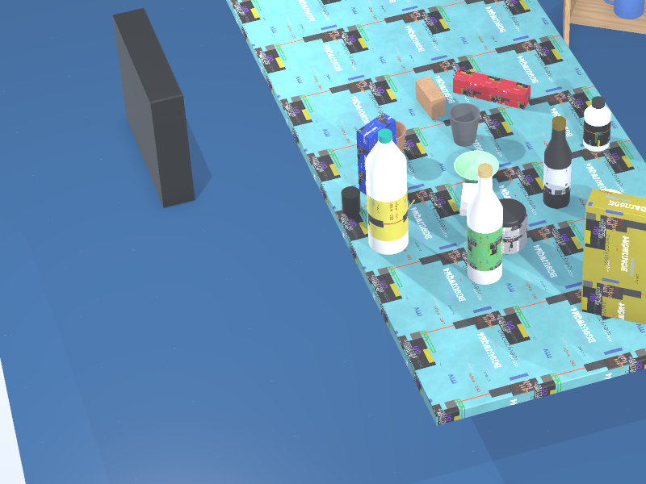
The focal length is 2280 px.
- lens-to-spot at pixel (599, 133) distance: 5.16 m
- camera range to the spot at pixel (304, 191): 6.35 m
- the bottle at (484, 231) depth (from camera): 4.79 m
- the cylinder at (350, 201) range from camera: 5.05 m
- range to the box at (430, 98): 5.28 m
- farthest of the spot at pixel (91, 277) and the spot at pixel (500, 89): The spot at pixel (91, 277)
